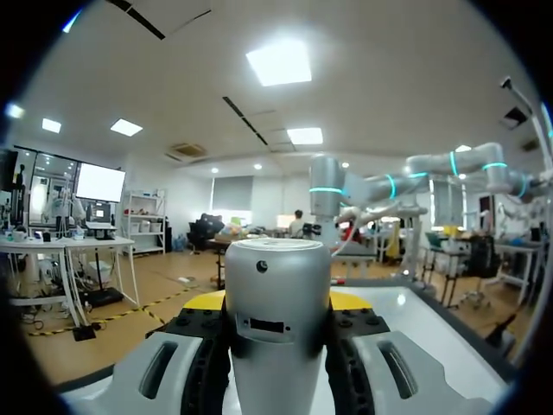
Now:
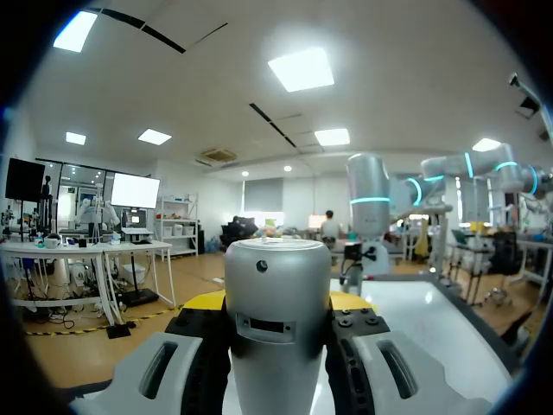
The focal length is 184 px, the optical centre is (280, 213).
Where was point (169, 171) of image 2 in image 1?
[139, 165]
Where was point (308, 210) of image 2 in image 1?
[277, 209]
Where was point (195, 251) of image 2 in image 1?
[162, 248]
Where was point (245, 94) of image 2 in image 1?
[219, 87]
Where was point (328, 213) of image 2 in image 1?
[297, 212]
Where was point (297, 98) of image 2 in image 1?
[272, 93]
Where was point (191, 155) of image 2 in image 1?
[162, 148]
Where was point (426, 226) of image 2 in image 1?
[398, 228]
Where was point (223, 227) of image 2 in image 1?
[191, 225]
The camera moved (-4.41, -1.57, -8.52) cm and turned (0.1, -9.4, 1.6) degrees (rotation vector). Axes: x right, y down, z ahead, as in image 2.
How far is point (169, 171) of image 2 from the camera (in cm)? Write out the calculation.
Same point in image 1: (139, 165)
Lens distortion: too large to triangulate
Depth by eye: about 423.1 cm
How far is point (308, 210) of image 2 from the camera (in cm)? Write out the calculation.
Same point in image 1: (277, 209)
Lens distortion: small
Without the rotation = (277, 209) rotated by (-0.1, 9.4, -1.6) degrees = (307, 209)
Disparity in x = 307 - 308 = -1 px, too small to triangulate
Depth by eye: about 526.8 cm
